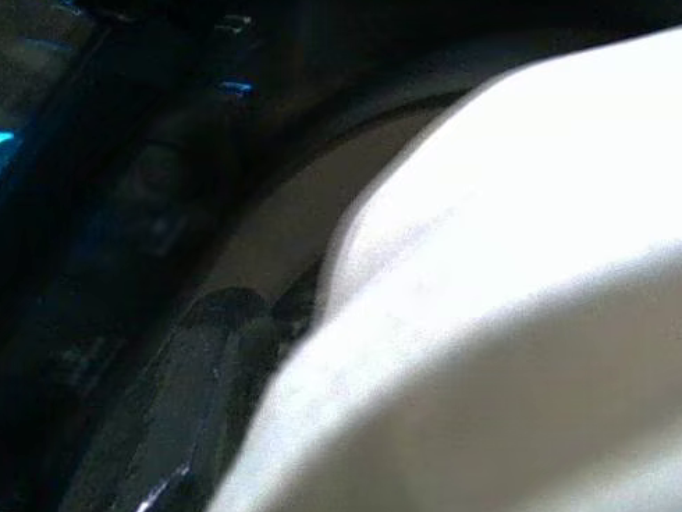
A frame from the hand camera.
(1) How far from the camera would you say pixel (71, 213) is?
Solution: The camera sees pixel (71, 213) at a depth of 351 mm.
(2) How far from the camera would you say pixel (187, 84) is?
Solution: The camera sees pixel (187, 84) at a depth of 353 mm.
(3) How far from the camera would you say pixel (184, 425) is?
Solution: The camera sees pixel (184, 425) at a depth of 61 mm.
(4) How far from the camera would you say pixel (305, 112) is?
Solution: The camera sees pixel (305, 112) at a depth of 390 mm.
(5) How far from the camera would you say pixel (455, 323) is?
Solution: The camera sees pixel (455, 323) at a depth of 64 mm.
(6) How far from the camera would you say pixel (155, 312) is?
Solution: The camera sees pixel (155, 312) at a depth of 420 mm.
